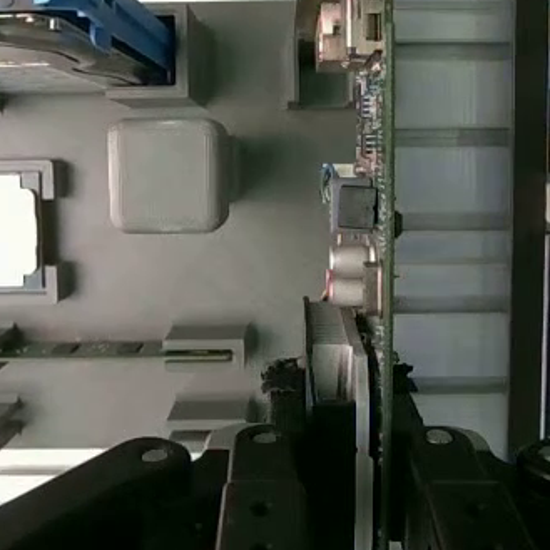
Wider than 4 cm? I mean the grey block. no
